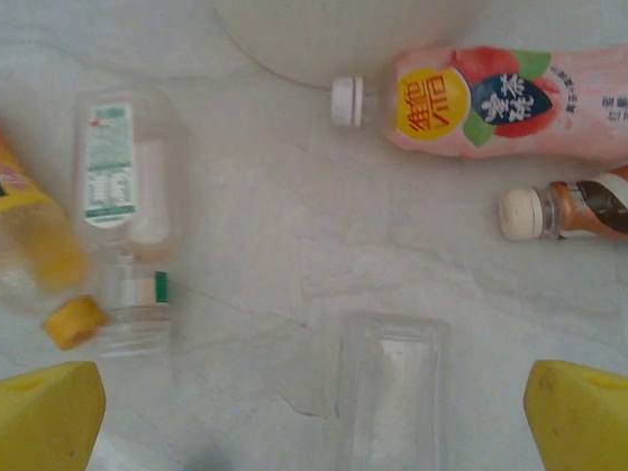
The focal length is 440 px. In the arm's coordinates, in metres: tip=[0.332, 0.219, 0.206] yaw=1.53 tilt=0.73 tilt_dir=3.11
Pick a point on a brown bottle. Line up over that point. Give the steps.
Brown bottle: pixel (593, 211)
Where the gripper would land: (315, 354)
Gap right in the picture ≈ 0.166 m
Gap up in the picture ≈ 0.080 m
Picture right, in the arm's axes = (cos(yaw), sin(yaw)) = (cos(1.53), sin(1.53)) = (0.041, 0.999)
Picture up, in the arm's axes = (-sin(yaw), cos(yaw)) = (-0.999, 0.041)
Move = gap right · picture right + gap up · picture up = 0.166 · (0.041, 0.999) + 0.080 · (-0.999, 0.041) = (-0.073, 0.169) m
Target = tip + move = (0.332, 0.219) + (-0.073, 0.169) = (0.259, 0.388) m
Length of the move = √((-0.073)² + 0.169²) = 0.184 m
Already lined up (within 0.02 m)? 0.184 ≥ 0.02, so no
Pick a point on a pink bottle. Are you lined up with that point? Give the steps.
Pink bottle: pixel (515, 99)
Where the gripper would land: (315, 354)
Gap right in the picture ≈ 0.117 m
Gap up in the picture ≈ 0.141 m
Picture right, in the arm's axes = (cos(yaw), sin(yaw)) = (cos(1.53), sin(1.53)) = (0.041, 0.999)
Picture up, in the arm's axes = (-sin(yaw), cos(yaw)) = (-0.999, 0.041)
Move = gap right · picture right + gap up · picture up = 0.117 · (0.041, 0.999) + 0.141 · (-0.999, 0.041) = (-0.136, 0.123) m
Target = tip + move = (0.332, 0.219) + (-0.136, 0.123) = (0.196, 0.342) m
Length of the move = √((-0.136)² + 0.123²) = 0.183 m
Lined up (within 0.02 m)? 0.183 ≥ 0.02, so no
